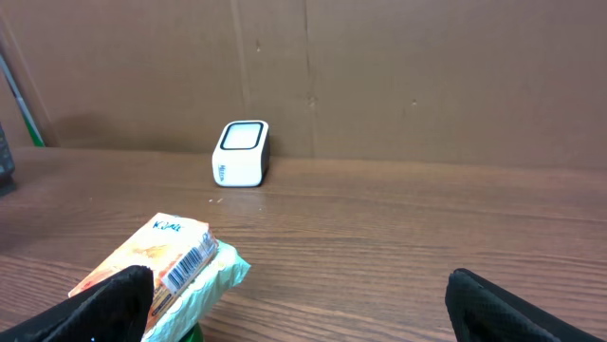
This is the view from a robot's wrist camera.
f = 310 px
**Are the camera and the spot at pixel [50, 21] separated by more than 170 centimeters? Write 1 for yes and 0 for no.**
0

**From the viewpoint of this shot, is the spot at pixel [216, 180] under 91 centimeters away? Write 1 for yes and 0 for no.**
1

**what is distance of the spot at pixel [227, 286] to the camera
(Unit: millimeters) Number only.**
220

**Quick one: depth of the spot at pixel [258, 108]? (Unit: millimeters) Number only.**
658

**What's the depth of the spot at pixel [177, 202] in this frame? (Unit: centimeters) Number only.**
52.2

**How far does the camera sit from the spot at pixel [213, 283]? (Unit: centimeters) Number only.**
20.8

